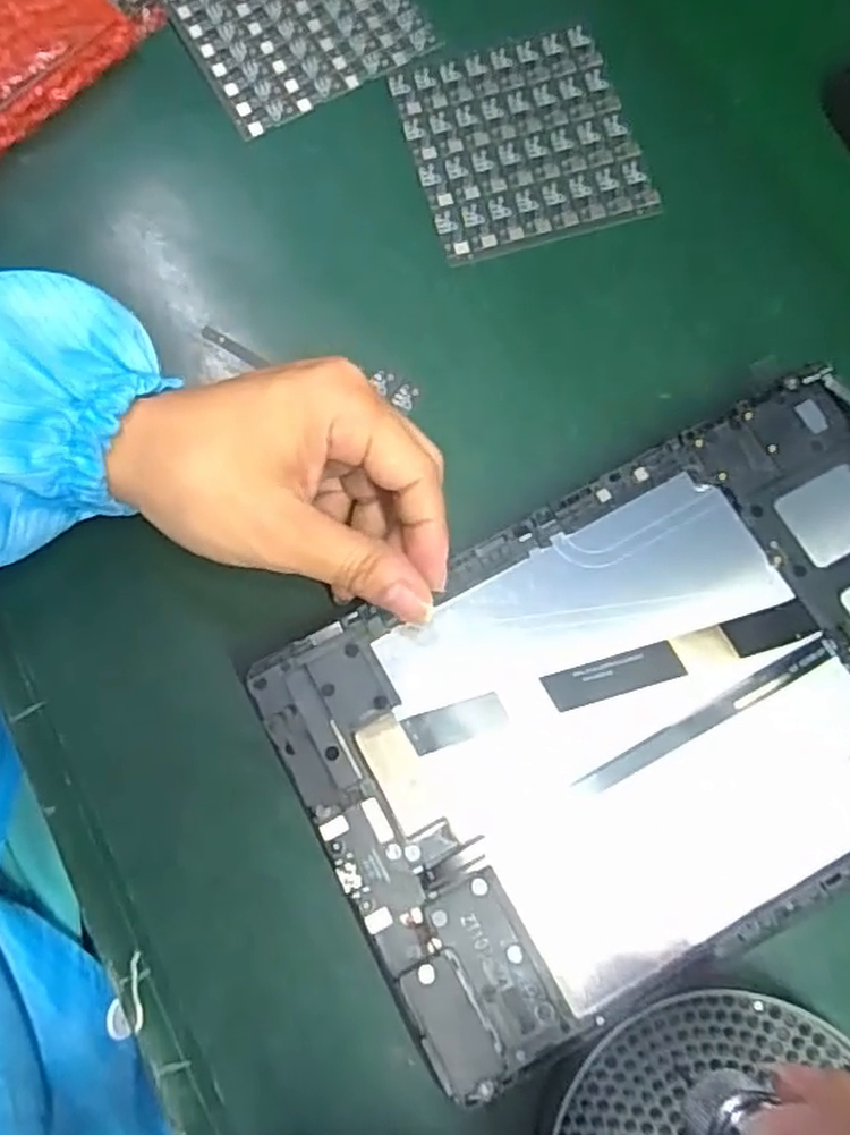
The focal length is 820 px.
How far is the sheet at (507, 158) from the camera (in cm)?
36.1
